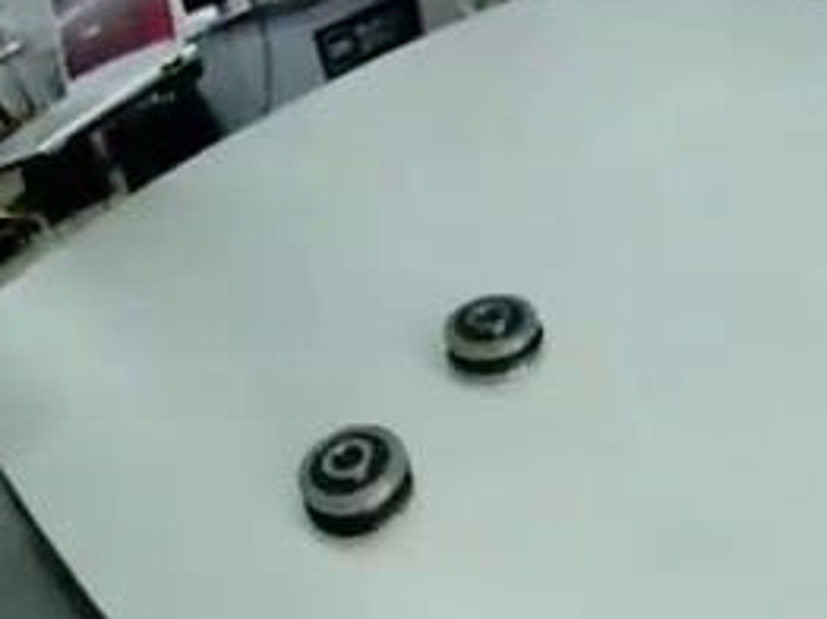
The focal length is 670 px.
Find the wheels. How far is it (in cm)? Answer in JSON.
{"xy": [355, 478], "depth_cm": 23.0}
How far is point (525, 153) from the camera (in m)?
0.450
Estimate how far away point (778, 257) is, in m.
0.293
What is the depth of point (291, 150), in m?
0.576
